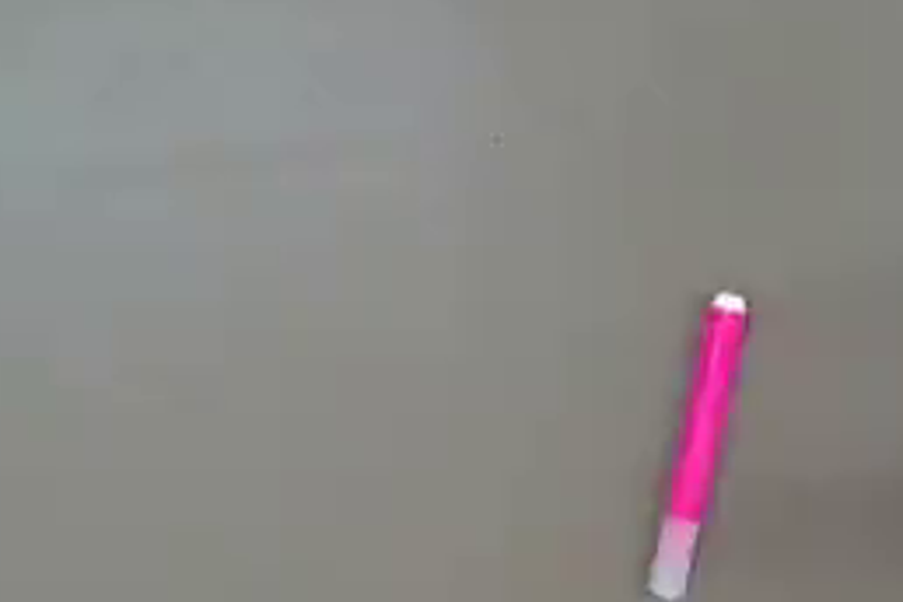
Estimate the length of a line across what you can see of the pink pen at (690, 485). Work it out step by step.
Real size ≈ 13.3 cm
Opposite edges: (666, 600), (732, 295)
Size in pixels = √((732 − 666)² + (600 − 295)²) = 312 px
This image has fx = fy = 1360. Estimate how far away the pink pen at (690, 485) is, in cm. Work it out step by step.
Depth = focal length × real size ÷ size in pixels = 1360 × 13.3 ÷ 312 = 58.0 cm
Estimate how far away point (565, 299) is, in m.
0.572
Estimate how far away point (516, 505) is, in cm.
58.9
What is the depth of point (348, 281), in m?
0.575
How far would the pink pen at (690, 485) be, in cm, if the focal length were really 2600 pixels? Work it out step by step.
Depth = focal length × real size ÷ size in pixels = 2600 × 13.3 ÷ 312 = 110.8 cm
